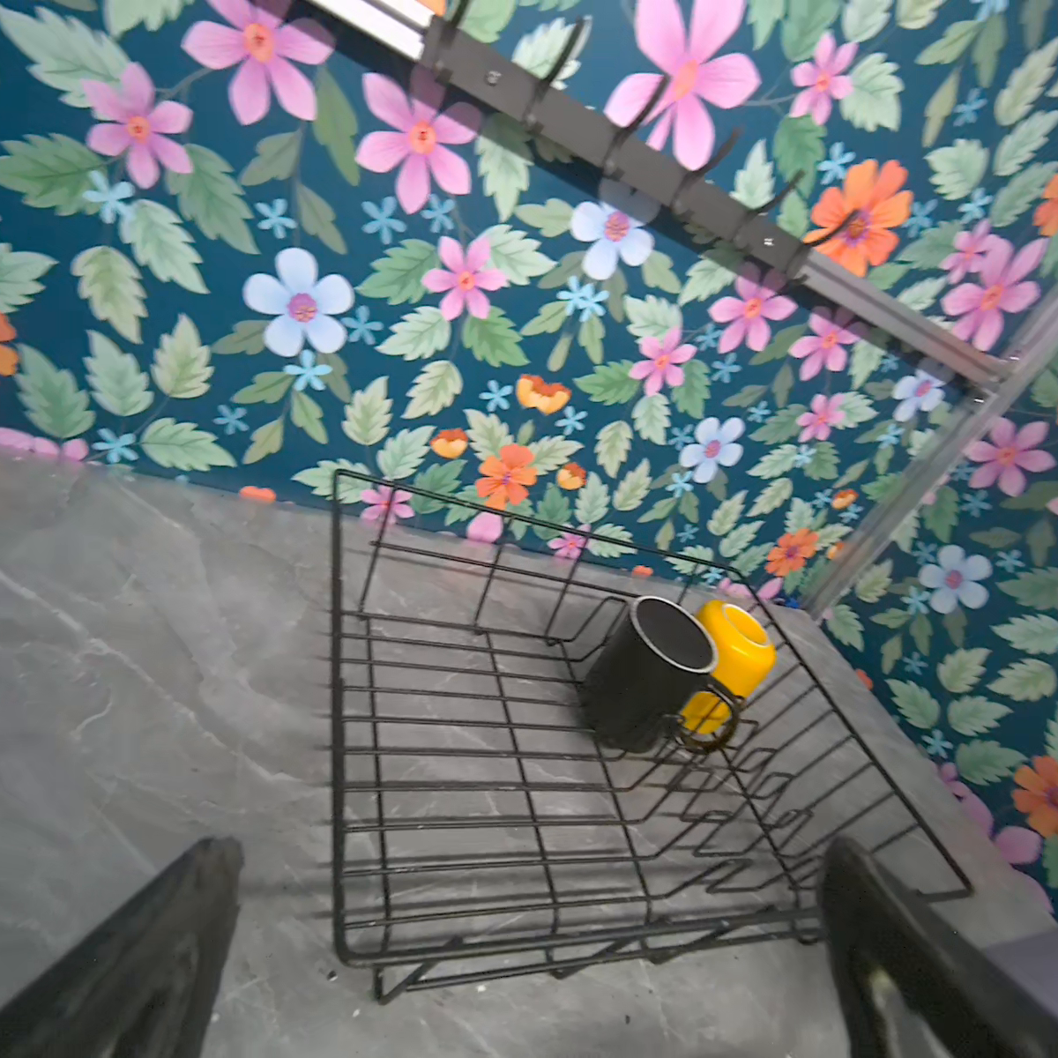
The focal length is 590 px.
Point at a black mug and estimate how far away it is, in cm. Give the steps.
Location: (648, 674)
Endpoints: (634, 751), (702, 625)
Apparent span = √((702 − 634)² + (751 − 625)²) = 143 px
Actual span ≈ 11.3 cm
Depth = focal length × actual span ÷ apparent span = 590 × 11.3 ÷ 143 = 46.6 cm
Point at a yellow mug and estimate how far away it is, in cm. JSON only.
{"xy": [736, 633], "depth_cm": 51.9}
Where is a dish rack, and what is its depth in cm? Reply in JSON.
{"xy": [531, 850], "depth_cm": 42.3}
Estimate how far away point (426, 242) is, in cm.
52.6
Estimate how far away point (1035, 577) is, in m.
0.737
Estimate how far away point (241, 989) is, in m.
0.299
